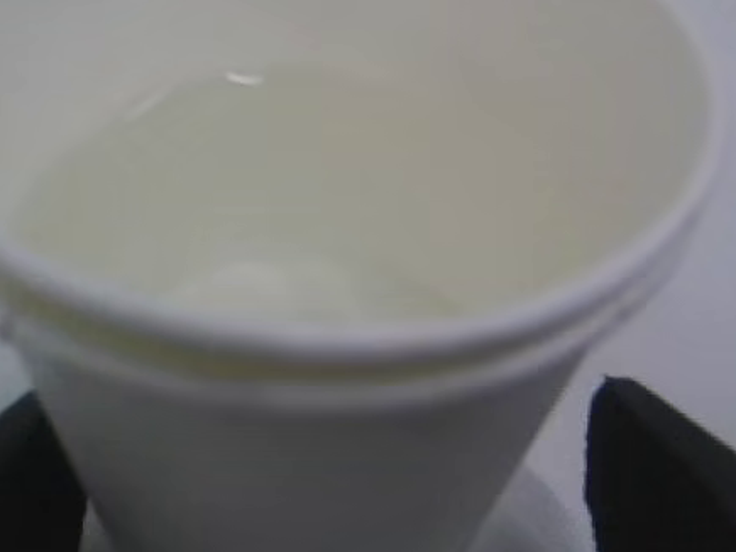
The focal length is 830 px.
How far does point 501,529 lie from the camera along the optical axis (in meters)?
0.126

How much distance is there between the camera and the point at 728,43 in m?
0.243

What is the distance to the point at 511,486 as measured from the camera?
0.130 metres

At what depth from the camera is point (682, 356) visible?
0.150 meters

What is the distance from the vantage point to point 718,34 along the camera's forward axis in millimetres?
246

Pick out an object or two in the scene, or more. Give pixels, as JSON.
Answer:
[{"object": "cup", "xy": [305, 403]}]

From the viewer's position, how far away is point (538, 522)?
0.416ft
